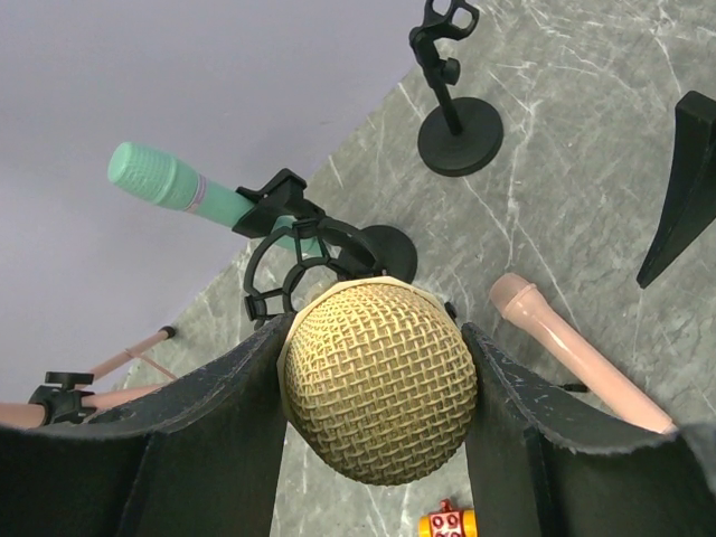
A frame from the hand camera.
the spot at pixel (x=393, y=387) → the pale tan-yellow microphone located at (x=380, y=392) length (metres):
0.003
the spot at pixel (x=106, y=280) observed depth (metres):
0.658
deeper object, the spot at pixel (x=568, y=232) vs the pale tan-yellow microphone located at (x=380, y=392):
spot at pixel (x=568, y=232)
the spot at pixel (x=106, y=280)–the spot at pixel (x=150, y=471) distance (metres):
0.669
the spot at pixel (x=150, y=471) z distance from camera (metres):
0.061
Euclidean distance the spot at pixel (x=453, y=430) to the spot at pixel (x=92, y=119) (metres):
0.539
